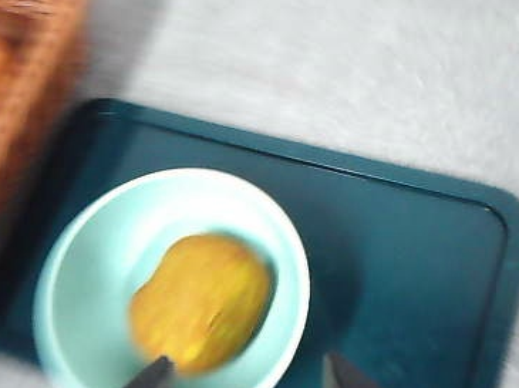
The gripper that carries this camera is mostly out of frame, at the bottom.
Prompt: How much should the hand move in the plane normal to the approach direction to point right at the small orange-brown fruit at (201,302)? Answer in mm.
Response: Left: 20 mm and down: 63 mm.

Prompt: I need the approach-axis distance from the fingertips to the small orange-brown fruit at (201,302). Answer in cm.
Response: 14.7 cm.

